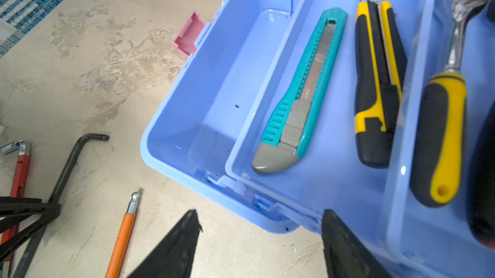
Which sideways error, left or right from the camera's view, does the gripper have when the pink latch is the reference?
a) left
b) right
b)
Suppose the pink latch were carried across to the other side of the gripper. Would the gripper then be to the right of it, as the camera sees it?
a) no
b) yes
a)
